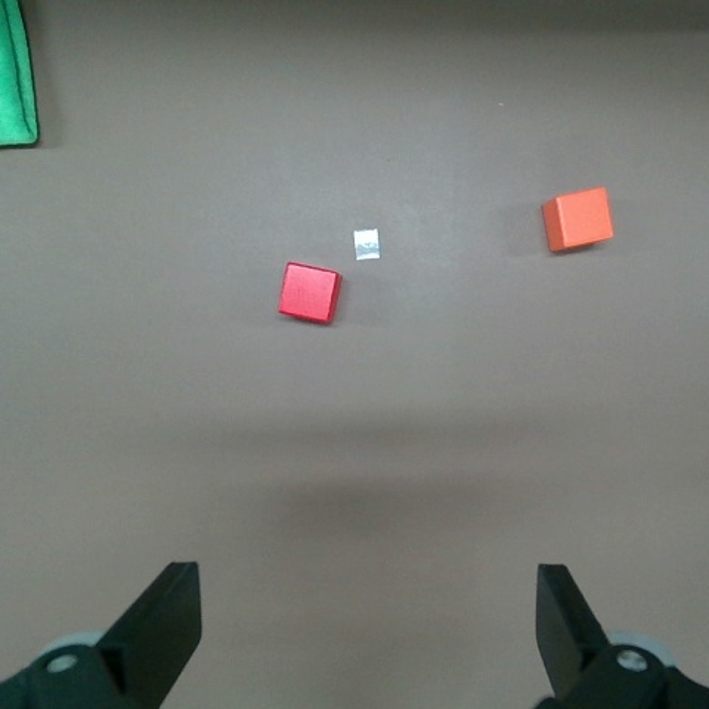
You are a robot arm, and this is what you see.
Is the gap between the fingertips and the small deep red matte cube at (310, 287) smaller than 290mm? No
